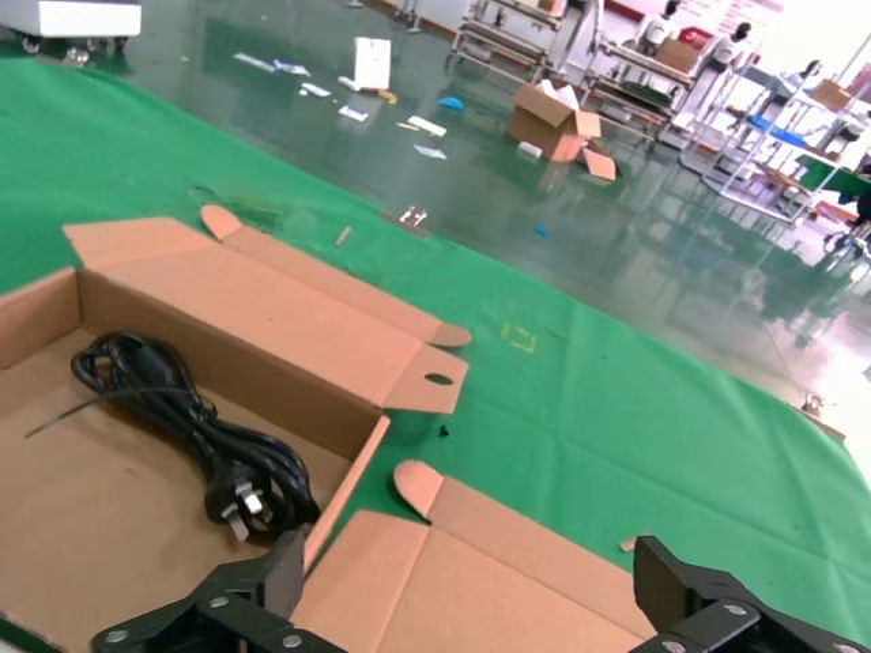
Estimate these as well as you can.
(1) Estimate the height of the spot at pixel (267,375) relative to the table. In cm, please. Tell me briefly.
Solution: It's 3.4 cm up.
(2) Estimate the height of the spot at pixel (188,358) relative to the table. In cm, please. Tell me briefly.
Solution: Its height is 1.6 cm.
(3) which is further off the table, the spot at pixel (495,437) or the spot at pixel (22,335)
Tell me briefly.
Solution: The spot at pixel (22,335) is higher.
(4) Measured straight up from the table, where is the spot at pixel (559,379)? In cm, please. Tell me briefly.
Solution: Its height is 0.0 cm.
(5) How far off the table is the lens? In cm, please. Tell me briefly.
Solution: The camera is at 30.2 cm.
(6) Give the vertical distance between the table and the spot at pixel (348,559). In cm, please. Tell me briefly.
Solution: Its height is 2.1 cm.
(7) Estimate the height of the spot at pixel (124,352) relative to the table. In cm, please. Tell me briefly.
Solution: It's 2.3 cm up.
